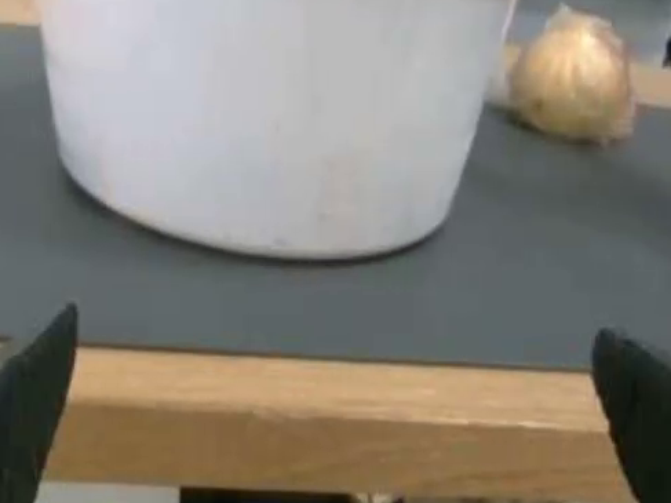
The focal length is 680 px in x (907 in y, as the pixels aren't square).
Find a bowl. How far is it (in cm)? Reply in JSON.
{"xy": [267, 72], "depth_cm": 23.8}
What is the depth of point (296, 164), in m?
0.259
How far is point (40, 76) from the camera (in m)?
0.439
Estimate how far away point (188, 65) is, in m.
0.239
